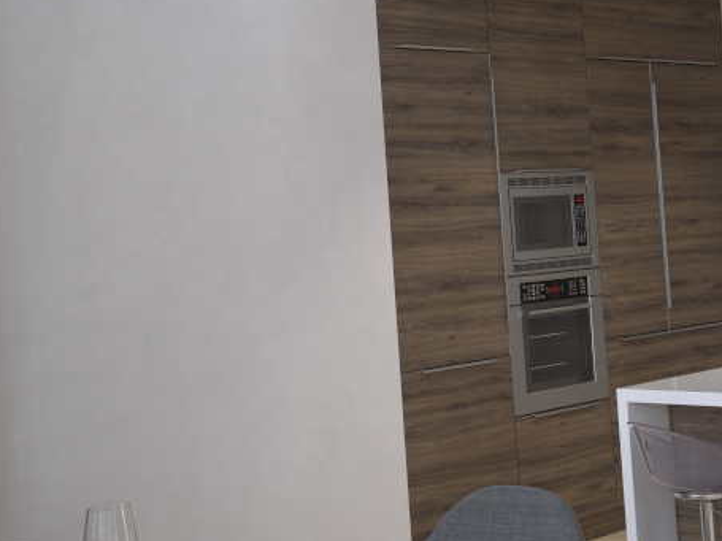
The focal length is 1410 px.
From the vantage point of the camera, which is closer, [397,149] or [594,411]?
[397,149]

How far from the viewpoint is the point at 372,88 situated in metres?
5.34

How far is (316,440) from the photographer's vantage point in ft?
16.8

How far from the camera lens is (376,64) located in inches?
211

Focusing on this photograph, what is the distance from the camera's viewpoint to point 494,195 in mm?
5739

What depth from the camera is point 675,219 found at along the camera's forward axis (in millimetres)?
6491

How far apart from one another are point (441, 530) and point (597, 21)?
3931 mm

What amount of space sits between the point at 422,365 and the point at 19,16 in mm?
2014

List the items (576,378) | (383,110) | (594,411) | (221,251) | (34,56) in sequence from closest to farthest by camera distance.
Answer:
(34,56) → (221,251) → (383,110) → (594,411) → (576,378)

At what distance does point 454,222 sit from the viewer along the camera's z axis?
5593 millimetres

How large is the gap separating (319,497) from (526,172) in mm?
1636

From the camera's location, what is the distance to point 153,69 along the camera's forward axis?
15.5 ft

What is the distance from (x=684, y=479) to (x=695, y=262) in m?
2.79

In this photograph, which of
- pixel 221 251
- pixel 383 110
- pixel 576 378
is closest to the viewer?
pixel 221 251

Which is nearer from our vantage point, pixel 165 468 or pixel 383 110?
pixel 165 468

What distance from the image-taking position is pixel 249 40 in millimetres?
4989

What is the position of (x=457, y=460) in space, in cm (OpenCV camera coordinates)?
(38, 75, 557)

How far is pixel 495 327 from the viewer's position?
572 centimetres

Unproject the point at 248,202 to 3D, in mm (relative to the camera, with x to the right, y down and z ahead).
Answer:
(-390, -240, 4971)

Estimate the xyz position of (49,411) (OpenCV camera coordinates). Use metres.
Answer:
(-0.95, 0.43, 4.49)

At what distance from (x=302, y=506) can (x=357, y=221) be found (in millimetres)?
1053

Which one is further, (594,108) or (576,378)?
(576,378)

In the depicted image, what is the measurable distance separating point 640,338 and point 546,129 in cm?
108
